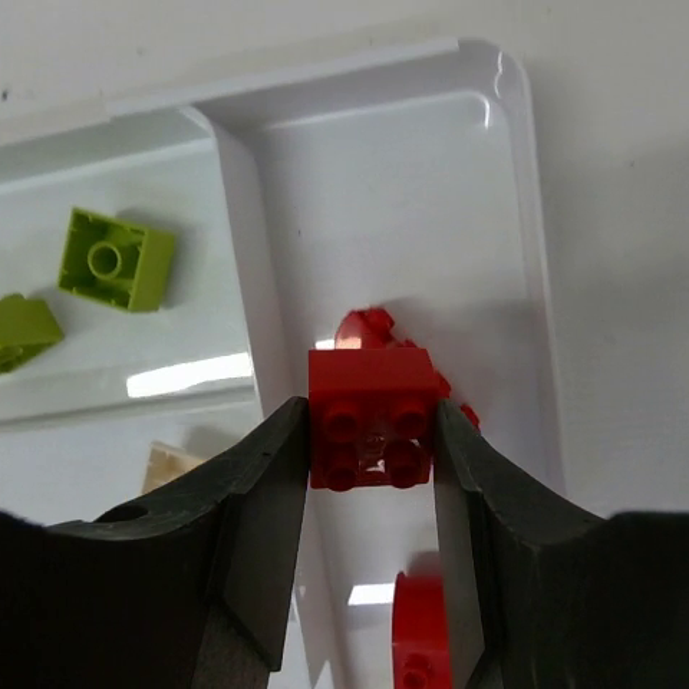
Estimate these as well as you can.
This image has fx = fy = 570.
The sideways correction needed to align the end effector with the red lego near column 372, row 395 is 0.1 cm right.
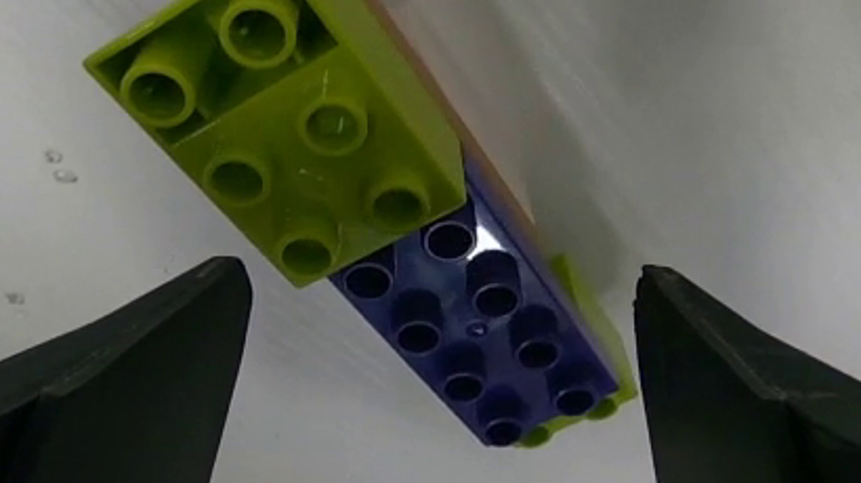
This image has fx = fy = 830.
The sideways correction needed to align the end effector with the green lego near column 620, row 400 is 3.9 cm right.
